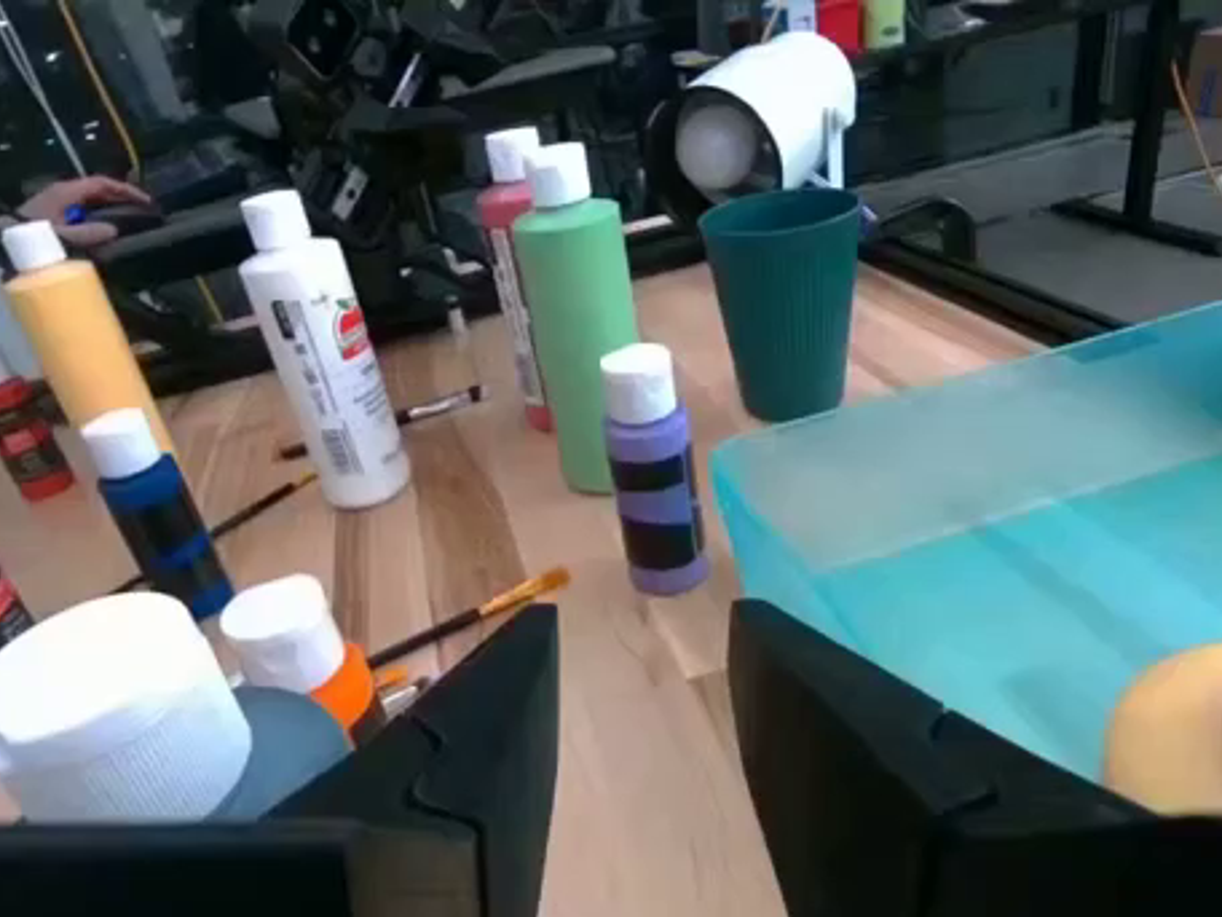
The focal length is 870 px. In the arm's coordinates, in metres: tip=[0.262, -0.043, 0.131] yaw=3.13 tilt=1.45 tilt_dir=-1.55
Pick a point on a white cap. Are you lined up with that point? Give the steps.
White cap: pixel (108, 725)
Going straight down, the gripper lands: below the picture
Offset right in the picture ≈ -0.062 m
Offset up in the picture ≈ -0.016 m, ignoring height (the point only appears above the landing spot because of the viewpoint)
Picture right, in the arm's axes = (cos(yaw), sin(yaw)) = (cos(3.13), sin(3.13)) = (-1.000, 0.012)
Picture up, in the arm's axes = (-sin(yaw), cos(yaw)) = (-0.012, -1.000)
Move = offset right · picture right + offset up · picture up = -0.062 · (-1.000, 0.012) + (-0.016) · (-0.012, -1.000) = (0.062, 0.015) m
Target = tip + move = (0.262, -0.043) + (0.062, 0.015) = (0.324, -0.028) m
Length of the move = √(0.062² + 0.015²) = 0.064 m
Lined up (within 0.02 m)? 0.064 ≥ 0.02, so no
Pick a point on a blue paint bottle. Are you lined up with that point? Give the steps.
Blue paint bottle: pixel (143, 486)
Going straight down, the gripper lands: below the picture
Offset right in the picture ≈ -0.214 m
Offset up in the picture ≈ 0.238 m
Picture right, in the arm's axes = (cos(yaw), sin(yaw)) = (cos(3.13), sin(3.13)) = (-1.000, 0.012)
Picture up, in the arm's axes = (-sin(yaw), cos(yaw)) = (-0.012, -1.000)
Move = offset right · picture right + offset up · picture up = -0.214 · (-1.000, 0.012) + 0.238 · (-0.012, -1.000) = (0.211, -0.241) m
Target = tip + move = (0.262, -0.043) + (0.211, -0.241) = (0.473, -0.284) m
Length of the move = √(0.211² + (-0.241)²) = 0.320 m
Lined up (within 0.02 m)? 0.320 ≥ 0.02, so no
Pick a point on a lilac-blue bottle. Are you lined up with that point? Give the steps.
Lilac-blue bottle: pixel (649, 451)
Going straight down, the gripper lands: below the picture
Offset right in the picture ≈ 0.002 m
Offset up in the picture ≈ 0.204 m
Picture right, in the arm's axes = (cos(yaw), sin(yaw)) = (cos(3.13), sin(3.13)) = (-1.000, 0.012)
Picture up, in the arm's axes = (-sin(yaw), cos(yaw)) = (-0.012, -1.000)
Move = offset right · picture right + offset up · picture up = 0.002 · (-1.000, 0.012) + 0.204 · (-0.012, -1.000) = (-0.004, -0.204) m
Target = tip + move = (0.262, -0.043) + (-0.004, -0.204) = (0.258, -0.247) m
Length of the move = √((-0.004)² + (-0.204)²) = 0.204 m
Lined up (within 0.02 m)? 0.204 ≥ 0.02, so no
